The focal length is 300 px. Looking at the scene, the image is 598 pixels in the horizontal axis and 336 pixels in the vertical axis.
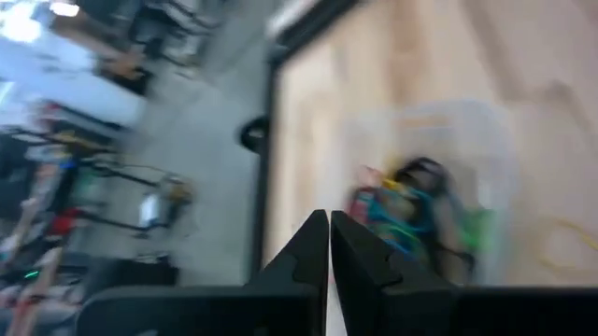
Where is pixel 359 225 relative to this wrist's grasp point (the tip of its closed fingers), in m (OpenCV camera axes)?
(0.007, -0.003, -0.018)

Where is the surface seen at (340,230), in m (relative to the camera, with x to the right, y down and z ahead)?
(0.011, 0.017, 0.088)

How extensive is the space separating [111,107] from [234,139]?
2889mm

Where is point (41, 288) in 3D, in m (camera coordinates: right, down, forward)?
(-1.877, 0.851, 2.160)

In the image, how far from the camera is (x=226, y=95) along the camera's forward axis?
303.6cm

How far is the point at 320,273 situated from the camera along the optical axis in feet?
0.208

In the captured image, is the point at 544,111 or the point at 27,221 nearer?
the point at 544,111

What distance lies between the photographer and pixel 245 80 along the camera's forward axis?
2.847 meters

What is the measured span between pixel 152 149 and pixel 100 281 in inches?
91.91

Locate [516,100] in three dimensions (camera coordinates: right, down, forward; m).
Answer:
(0.181, -0.060, 0.253)

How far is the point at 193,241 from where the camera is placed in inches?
97.85

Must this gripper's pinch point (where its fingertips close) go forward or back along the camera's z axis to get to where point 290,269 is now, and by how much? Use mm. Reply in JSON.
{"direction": "back", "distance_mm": 45}

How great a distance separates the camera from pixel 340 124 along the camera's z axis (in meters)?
0.404

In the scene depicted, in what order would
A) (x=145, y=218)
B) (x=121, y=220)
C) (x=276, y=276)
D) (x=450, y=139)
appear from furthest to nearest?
(x=121, y=220), (x=145, y=218), (x=450, y=139), (x=276, y=276)

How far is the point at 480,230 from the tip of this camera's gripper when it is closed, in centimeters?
18.5

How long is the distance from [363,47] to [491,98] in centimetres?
20.7

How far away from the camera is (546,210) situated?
21.3cm

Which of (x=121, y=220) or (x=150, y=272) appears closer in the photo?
(x=150, y=272)

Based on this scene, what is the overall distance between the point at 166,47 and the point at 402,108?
4518 millimetres

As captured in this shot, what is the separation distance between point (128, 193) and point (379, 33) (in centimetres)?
426.3

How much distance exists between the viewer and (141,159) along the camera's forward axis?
14.400 feet

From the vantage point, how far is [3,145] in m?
2.331

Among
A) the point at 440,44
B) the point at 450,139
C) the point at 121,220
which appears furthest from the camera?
the point at 121,220

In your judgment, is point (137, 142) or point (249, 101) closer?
point (249, 101)

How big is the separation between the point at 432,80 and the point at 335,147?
0.137 m

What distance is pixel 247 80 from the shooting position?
110.78 inches

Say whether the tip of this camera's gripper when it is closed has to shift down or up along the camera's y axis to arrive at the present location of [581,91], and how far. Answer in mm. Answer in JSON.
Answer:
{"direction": "up", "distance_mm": 78}
